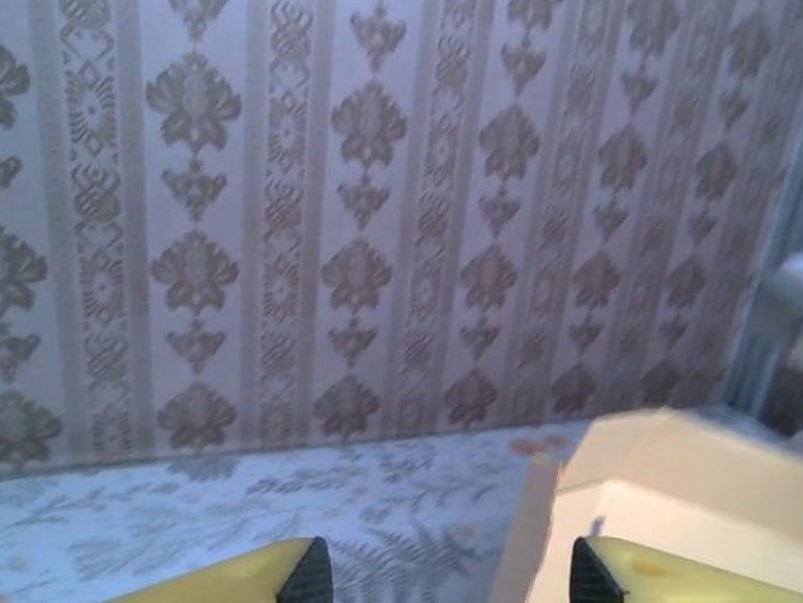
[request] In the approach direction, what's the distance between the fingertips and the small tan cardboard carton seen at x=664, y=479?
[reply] 0.129m.
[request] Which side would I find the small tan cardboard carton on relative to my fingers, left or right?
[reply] Right.
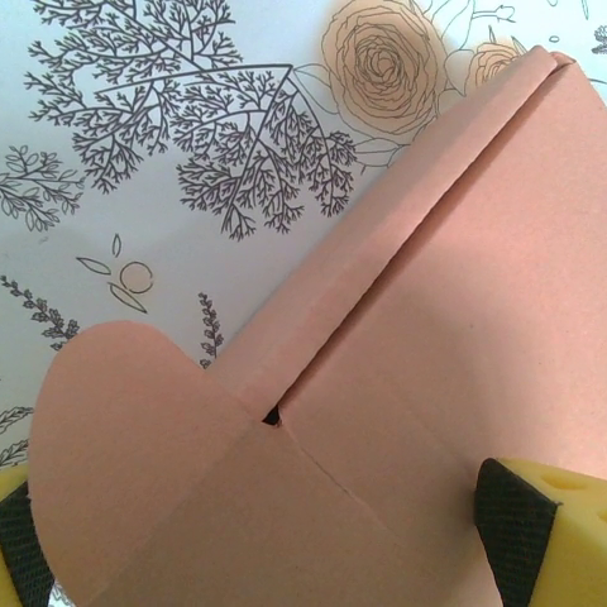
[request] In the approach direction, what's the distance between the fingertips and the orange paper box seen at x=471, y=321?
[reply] 0.016m.
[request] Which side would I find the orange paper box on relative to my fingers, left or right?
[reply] Right.
